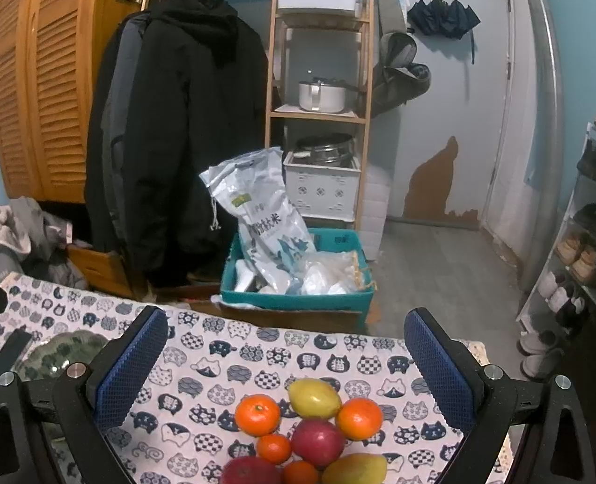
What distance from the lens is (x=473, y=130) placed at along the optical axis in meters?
1.39

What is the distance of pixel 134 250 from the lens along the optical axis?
690mm

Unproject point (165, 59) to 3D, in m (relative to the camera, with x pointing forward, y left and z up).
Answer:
(0.546, 0.321, 0.443)

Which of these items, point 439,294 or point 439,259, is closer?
point 439,294

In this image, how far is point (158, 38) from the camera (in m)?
0.52

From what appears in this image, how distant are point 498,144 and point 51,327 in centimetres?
217.1

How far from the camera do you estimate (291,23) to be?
0.76m

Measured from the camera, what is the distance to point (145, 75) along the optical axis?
21.37 inches

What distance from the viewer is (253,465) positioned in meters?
0.26

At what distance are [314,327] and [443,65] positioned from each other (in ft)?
4.93

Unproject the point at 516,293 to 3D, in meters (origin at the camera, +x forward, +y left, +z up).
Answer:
(1.150, -1.119, -0.277)

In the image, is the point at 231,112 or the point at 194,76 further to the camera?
the point at 231,112

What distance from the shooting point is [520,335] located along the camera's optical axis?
0.88 meters

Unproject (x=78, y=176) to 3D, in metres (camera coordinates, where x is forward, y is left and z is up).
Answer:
(0.743, 0.729, 0.210)

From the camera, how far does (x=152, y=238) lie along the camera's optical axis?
0.70 meters

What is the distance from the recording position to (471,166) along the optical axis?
1.50m

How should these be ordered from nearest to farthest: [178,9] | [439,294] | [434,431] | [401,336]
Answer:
[434,431] → [178,9] → [401,336] → [439,294]

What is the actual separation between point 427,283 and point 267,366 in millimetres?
1028

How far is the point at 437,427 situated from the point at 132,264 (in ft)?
2.64

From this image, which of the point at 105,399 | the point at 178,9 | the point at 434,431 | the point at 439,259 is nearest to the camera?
the point at 105,399

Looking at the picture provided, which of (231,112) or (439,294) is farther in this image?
(439,294)

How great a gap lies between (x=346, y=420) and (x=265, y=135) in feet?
2.42

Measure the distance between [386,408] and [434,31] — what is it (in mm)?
1589
